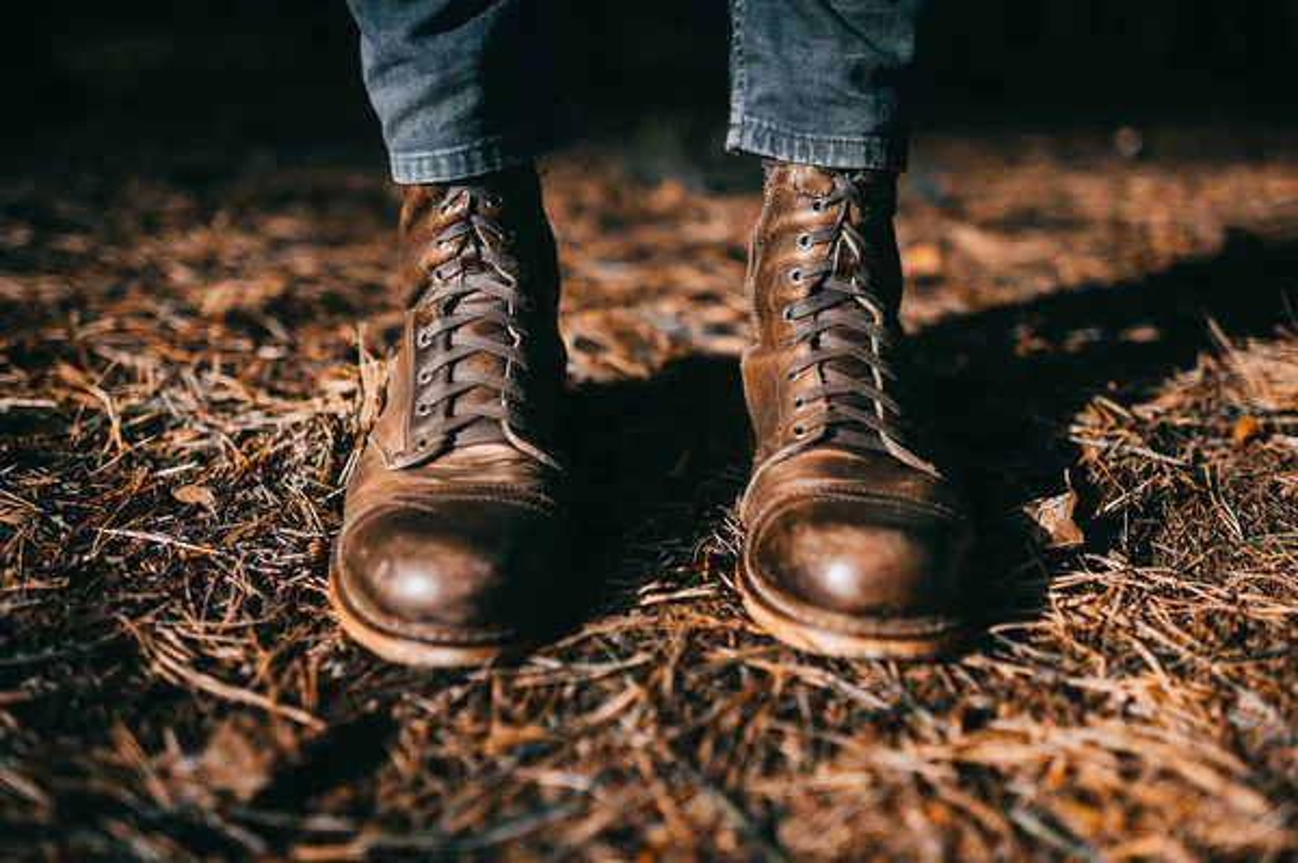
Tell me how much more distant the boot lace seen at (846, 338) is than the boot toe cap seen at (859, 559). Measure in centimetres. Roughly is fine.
10

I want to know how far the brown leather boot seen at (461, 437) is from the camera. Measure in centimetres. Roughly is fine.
68

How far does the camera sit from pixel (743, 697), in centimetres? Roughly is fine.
60

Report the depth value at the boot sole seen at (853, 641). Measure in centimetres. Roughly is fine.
61

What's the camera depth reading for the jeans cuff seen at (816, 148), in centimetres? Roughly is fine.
70

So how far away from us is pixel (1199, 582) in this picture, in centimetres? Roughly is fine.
68

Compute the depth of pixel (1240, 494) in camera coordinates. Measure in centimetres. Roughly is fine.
75

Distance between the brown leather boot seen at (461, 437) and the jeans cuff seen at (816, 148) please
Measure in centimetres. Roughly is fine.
24

